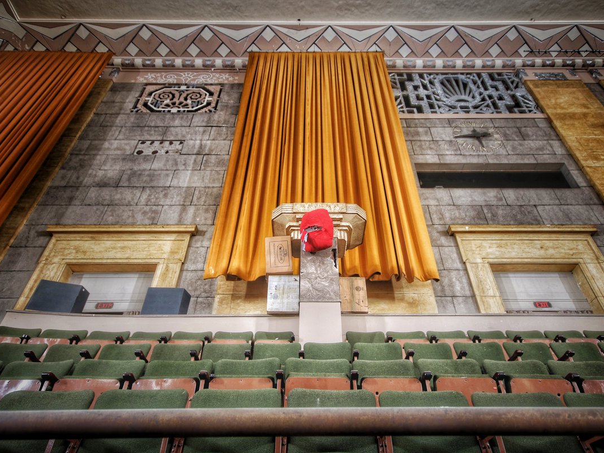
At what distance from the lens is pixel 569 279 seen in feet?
14.5

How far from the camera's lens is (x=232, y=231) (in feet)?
14.2

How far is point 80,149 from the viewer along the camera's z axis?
5753 mm

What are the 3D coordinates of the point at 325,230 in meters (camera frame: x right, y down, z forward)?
(0.19, 0.03, 2.83)

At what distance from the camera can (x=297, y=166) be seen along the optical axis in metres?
4.99

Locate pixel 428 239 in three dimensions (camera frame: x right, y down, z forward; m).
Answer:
(1.47, 0.15, 4.16)

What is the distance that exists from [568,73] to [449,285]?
5350 mm

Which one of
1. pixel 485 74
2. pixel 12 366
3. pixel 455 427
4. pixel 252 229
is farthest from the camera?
pixel 485 74

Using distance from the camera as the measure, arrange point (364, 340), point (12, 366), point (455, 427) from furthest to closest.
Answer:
point (364, 340)
point (12, 366)
point (455, 427)

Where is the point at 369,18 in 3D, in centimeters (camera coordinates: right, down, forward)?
(133, -408, 708)

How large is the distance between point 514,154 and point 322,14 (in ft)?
14.6

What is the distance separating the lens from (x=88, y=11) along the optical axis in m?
7.06

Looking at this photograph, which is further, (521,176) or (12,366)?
(521,176)

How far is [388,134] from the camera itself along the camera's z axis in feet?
17.5

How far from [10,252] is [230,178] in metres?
2.78

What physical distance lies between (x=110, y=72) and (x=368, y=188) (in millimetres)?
5499

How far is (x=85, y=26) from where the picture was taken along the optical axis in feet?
23.4

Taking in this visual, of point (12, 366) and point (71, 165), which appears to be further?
point (71, 165)

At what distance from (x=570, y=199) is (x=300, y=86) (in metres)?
4.51

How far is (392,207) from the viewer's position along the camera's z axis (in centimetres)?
450

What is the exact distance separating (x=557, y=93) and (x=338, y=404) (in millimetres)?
7112

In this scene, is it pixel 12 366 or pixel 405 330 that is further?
pixel 405 330

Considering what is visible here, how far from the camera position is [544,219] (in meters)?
4.72
